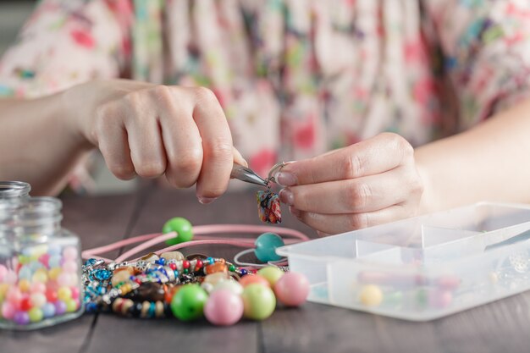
I'm about to grab the jewelry pendant. How wide is it? Answer in a sentence. I'd say 0.7 inches.
How long does the jewelry pendant measure from end to end? Tell me briefly. Estimated 1.1 inches.
The green bead near <189, 302>: how wide? Tell me briefly. Looks like 1.0 inches.
what's the real distance the colorful bead near <223, 308> to the pink cord near <200, 239>
Tell me briefly. Approximately 11.5 inches.
With the gripper opened to 2 inches, will the colorful bead near <223, 308> fit between the fingers? yes
Tell me how far into the scene the pink cord sits, measured from the camera. Tell me briefly. About 39.5 inches.
